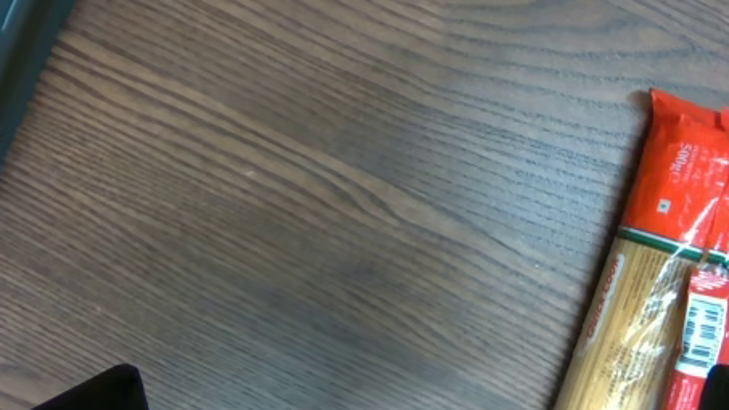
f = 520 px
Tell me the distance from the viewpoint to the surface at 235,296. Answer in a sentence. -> The surface at 235,296 has a depth from the camera of 0.264 m.
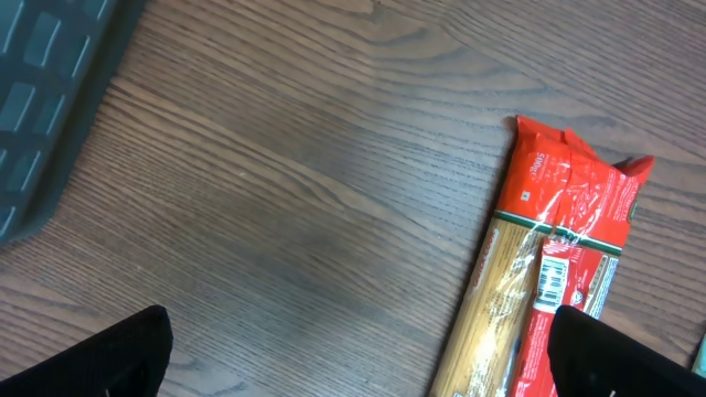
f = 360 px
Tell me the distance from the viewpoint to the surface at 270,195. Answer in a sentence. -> The surface at 270,195 has a depth from the camera of 0.252 m.
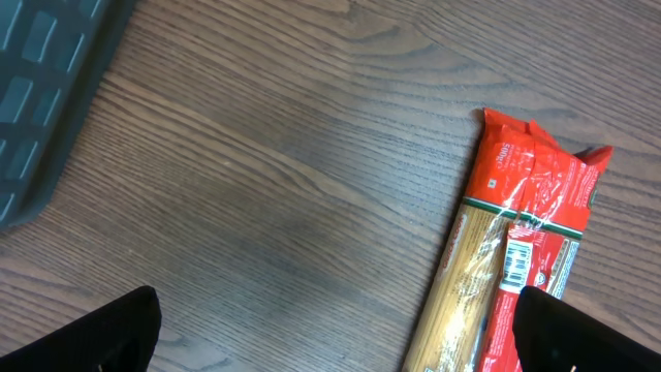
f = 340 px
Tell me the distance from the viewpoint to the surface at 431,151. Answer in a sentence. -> The surface at 431,151 has a depth from the camera of 0.251 m.
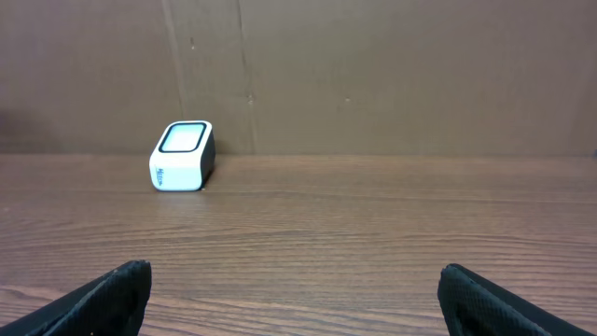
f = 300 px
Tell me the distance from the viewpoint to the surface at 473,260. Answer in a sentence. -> The surface at 473,260 has a depth from the camera of 0.343 m.
